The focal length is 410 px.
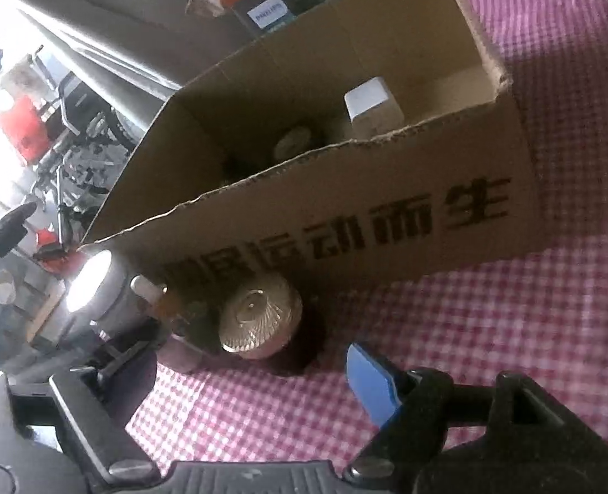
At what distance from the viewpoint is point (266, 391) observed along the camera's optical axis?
0.827 ft

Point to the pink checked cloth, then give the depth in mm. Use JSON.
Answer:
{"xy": [588, 314], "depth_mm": 170}

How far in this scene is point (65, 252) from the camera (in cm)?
139.4

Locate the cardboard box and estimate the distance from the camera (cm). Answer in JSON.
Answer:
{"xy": [366, 232], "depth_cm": 21.0}

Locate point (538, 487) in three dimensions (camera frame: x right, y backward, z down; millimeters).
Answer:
(39, -50, 37)

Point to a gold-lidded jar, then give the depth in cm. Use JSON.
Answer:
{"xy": [258, 318], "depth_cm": 23.6}

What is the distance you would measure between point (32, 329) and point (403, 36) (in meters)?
1.663

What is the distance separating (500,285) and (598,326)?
0.207ft

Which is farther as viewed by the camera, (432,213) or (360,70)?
(360,70)

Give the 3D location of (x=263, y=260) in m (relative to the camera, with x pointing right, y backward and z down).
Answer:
(-0.024, -0.245, 0.008)

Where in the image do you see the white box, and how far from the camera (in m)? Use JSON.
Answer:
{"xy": [372, 108], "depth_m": 0.329}

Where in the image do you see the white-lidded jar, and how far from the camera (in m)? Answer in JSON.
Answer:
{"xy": [101, 291], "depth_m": 0.243}

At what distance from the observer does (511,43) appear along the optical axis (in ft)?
1.033

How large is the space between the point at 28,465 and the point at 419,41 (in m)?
0.371

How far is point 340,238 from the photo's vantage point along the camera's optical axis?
21.7cm

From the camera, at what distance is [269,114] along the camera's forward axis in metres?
0.406

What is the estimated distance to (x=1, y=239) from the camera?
1401mm

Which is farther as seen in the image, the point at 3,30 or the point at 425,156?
the point at 3,30

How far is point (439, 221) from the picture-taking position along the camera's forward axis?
0.638 ft

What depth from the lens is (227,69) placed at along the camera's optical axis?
1.221 ft

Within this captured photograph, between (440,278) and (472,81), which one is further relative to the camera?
(472,81)

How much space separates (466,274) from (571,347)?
7.7 cm
